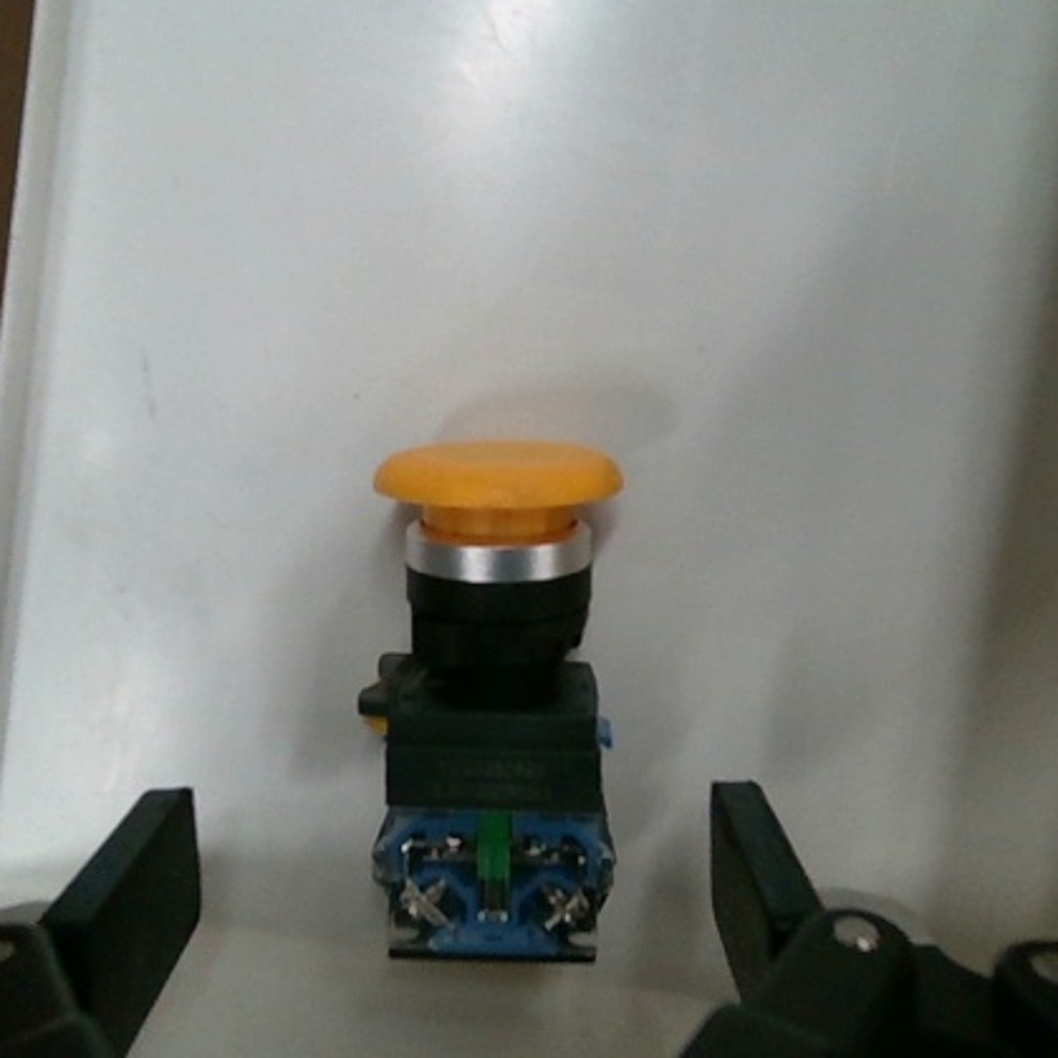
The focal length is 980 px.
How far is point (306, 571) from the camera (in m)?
0.180
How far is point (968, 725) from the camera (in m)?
0.179
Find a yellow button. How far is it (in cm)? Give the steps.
Pixel: (488, 491)
Endpoints: (382, 492), (612, 492)
Apparent span = 612 - 382 = 230 px
Physical span ~ 3.7 cm
Depth = focal length * physical span / apparent span = 980 * 3.7 / 230 = 15.8 cm
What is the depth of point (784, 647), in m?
0.179
